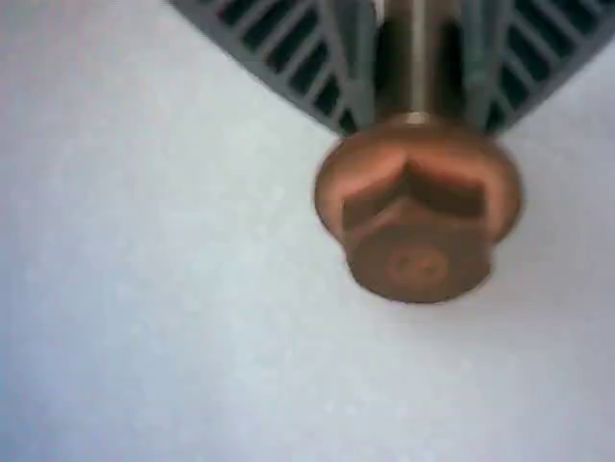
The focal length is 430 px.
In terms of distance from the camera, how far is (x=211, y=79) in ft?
0.370

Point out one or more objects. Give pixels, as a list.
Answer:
- copper bolt [417,217]

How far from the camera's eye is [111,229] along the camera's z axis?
136 mm

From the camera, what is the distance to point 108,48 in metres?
0.108

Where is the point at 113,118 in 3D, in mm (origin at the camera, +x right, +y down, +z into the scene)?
(-52, -30, 117)

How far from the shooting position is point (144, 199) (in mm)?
131

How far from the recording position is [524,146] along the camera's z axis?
12.5cm

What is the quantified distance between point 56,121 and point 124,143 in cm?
1.8

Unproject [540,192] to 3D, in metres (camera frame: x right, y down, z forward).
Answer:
(0.071, -0.012, 0.133)

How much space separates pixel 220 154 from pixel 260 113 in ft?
0.055

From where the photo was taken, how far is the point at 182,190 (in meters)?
0.129

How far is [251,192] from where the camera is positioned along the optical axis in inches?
5.14

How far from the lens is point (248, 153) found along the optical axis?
0.124 metres

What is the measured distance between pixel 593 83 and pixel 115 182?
0.443 ft

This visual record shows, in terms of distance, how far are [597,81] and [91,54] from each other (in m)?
0.131
